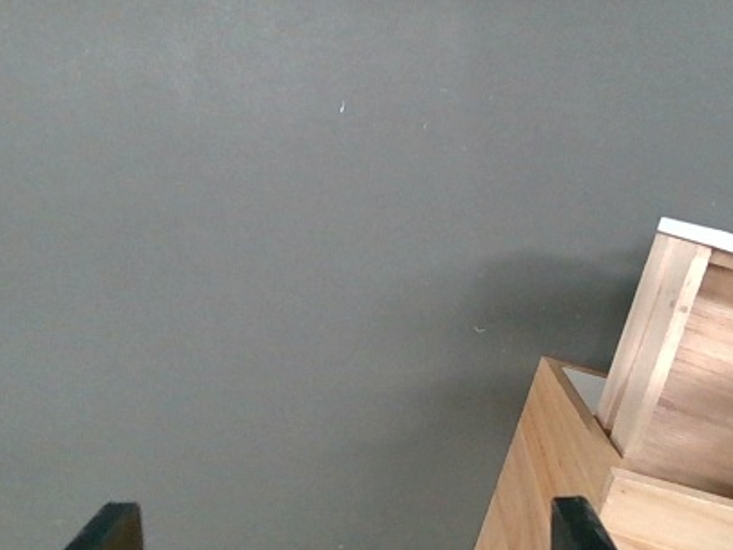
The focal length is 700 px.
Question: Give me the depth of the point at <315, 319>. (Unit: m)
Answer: 0.571 m.

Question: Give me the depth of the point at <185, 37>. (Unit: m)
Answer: 0.534 m.

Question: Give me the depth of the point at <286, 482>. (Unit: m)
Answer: 0.600 m.

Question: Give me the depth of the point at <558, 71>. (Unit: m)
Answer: 0.523 m.

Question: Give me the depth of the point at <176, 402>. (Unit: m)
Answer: 0.592 m.

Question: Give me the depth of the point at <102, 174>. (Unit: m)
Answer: 0.558 m.

